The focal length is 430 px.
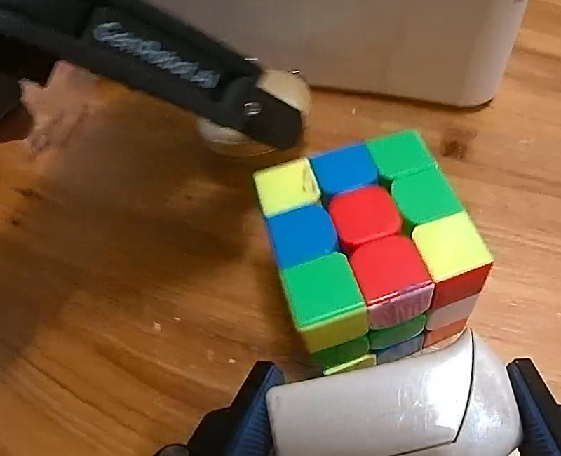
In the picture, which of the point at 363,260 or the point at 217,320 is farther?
the point at 217,320

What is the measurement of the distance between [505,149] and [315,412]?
161 millimetres

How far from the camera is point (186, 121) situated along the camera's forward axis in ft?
0.792

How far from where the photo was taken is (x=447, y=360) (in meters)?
0.092

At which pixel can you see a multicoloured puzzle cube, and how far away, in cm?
(368, 238), 11.2 cm

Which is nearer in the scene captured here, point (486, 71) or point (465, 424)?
point (465, 424)

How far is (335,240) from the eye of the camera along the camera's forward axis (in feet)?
0.370

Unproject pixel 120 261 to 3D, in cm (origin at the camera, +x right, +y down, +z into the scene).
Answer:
(-7.6, 1.4, 19.4)

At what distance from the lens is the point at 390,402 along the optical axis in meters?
0.090

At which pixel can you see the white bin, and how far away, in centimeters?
[354,27], 18.8 centimeters

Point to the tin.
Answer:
(287,90)

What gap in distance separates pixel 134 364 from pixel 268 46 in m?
0.166

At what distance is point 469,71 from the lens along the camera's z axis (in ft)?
0.599

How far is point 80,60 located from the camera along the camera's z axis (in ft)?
0.262

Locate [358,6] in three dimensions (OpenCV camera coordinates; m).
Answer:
(0.030, -0.101, 0.177)

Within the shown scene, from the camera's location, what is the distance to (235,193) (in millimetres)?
202

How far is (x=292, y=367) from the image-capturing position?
5.91 inches

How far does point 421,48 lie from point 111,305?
0.181 m

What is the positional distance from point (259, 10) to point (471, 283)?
16.7 cm

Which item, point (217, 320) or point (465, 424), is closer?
point (465, 424)
